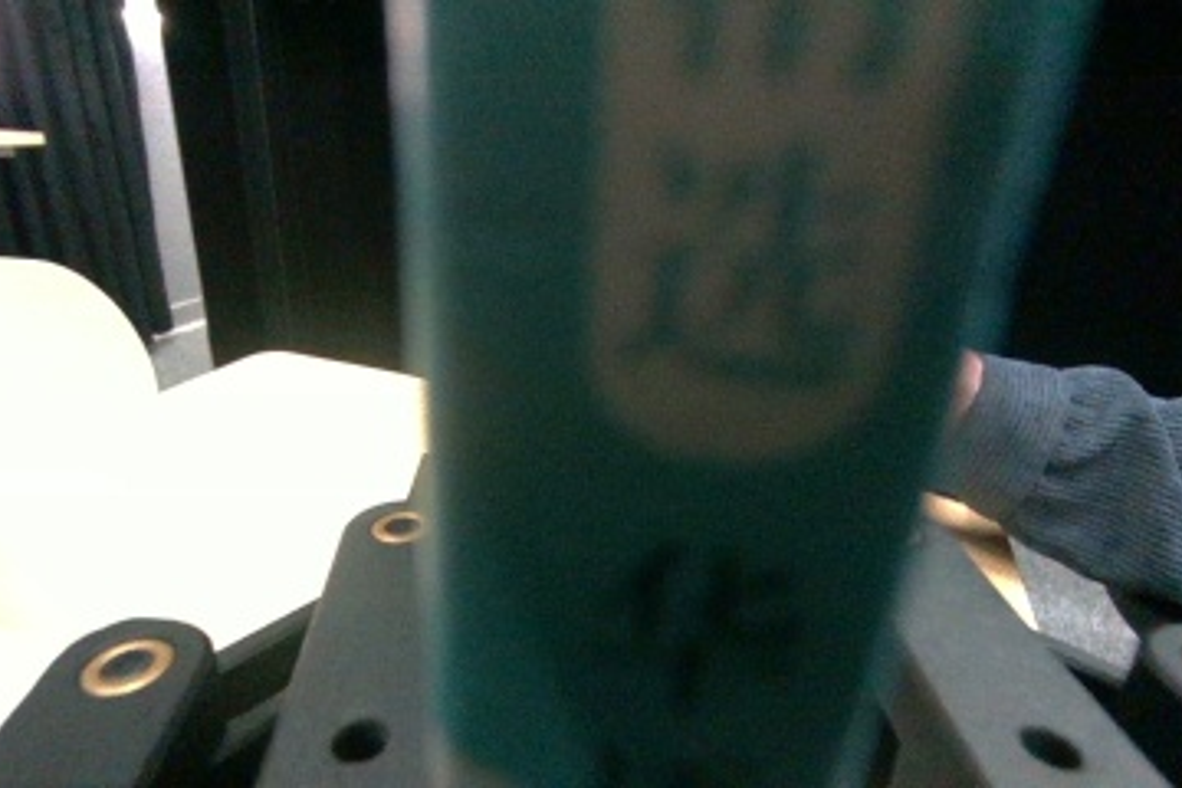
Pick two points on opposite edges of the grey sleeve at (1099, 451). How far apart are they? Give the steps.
True size ≈ 10.2 cm
Edge pixels: (1080, 571), (1113, 370)
Size in pixels = √((1113 − 1080)² + (571 − 370)²) = 204 px
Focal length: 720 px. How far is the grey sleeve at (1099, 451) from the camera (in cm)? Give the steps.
Distance = focal length × true size ÷ size in pixels = 720 × 10.2 ÷ 204 = 36.0 cm
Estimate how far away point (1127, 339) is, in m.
0.80
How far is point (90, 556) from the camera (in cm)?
28.3
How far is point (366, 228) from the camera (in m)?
1.39
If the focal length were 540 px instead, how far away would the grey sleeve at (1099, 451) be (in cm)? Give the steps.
Distance = focal length × true size ÷ size in pixels = 540 × 10.2 ÷ 204 = 27.0 cm
